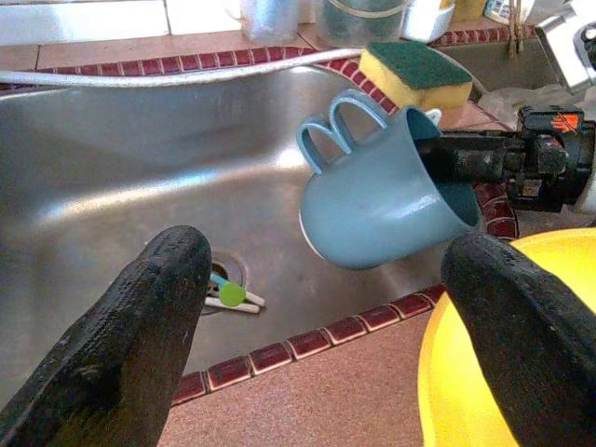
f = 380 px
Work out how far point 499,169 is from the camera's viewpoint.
Around 22.0 centimeters
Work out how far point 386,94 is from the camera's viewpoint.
Around 35.1 centimeters
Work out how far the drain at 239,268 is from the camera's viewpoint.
Around 39.2 centimeters
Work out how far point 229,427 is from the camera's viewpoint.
Around 14.8 centimeters
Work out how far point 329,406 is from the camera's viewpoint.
Around 15.7 centimeters
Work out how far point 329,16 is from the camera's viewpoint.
Around 38.6 centimeters
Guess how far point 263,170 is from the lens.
Around 47.2 centimeters
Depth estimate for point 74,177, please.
Around 38.5 centimeters
